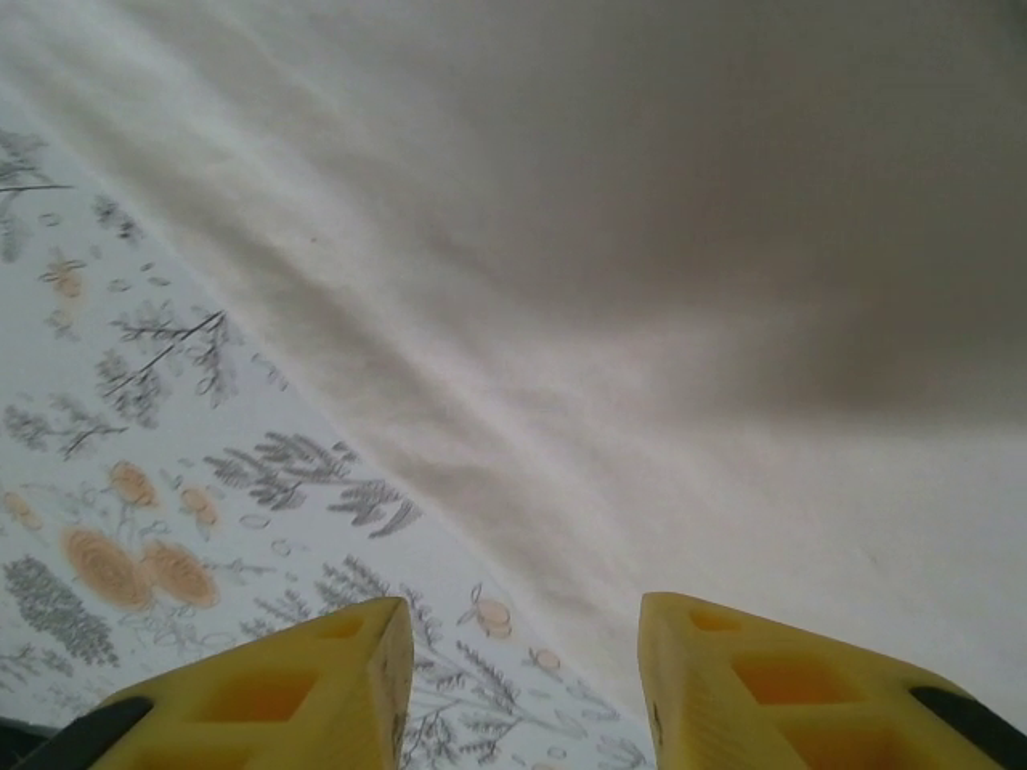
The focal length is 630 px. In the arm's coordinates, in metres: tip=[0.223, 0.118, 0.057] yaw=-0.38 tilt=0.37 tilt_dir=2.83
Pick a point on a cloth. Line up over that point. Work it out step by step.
Cloth: pixel (647, 279)
Going straight down, the gripper lands at: (603, 455)
Error right in the image: about 0.006 m
Error up in the image: about 0.039 m
Image right, in the arm's axes = (cos(yaw), sin(yaw)) = (cos(-0.38), sin(-0.38)) = (0.929, -0.371)
Image up, in the arm's axes = (-sin(yaw), cos(yaw)) = (0.371, 0.929)
Move = error right * image right + error up * image up = 0.006 * (0.929, -0.371) + 0.039 * (0.371, 0.929) = (0.020, 0.034) m
Goal = tip + move = (0.223, 0.118) + (0.020, 0.034) = (0.243, 0.152) m
Distance to move = sqrt(0.020^2 + 0.034^2) = 0.039 m
Lined up before moving (within 0.02 m)? 0.039 >= 0.02, so no
